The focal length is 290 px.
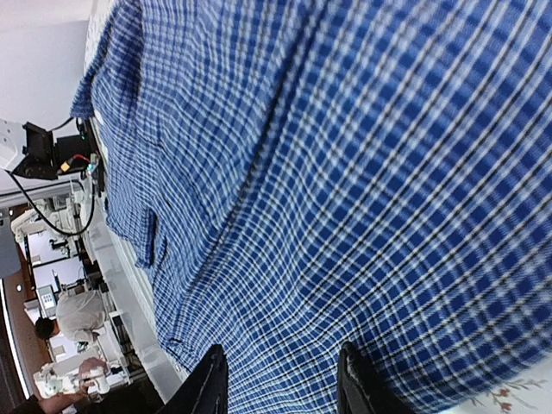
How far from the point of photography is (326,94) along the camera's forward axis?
78 millimetres

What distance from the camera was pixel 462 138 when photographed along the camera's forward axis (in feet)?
0.182

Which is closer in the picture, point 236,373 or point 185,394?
point 185,394

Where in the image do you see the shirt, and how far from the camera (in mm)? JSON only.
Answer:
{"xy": [345, 172], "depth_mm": 79}

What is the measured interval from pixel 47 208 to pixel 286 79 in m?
1.464

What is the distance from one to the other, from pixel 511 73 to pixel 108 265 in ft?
2.330

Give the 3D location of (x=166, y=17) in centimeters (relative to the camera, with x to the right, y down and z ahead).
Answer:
(-5.8, -9.8, 12.5)

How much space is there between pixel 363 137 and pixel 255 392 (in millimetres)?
154

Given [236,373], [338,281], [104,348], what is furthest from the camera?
[104,348]

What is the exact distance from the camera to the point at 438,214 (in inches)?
2.54

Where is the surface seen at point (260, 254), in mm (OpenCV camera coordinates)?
(-7, 21, 124)

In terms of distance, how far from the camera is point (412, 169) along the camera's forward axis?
0.066 meters

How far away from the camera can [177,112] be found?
141mm

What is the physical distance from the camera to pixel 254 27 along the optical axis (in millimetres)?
86

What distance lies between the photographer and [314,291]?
0.331 ft

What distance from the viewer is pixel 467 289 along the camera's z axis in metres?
0.060

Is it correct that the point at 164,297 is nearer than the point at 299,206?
No
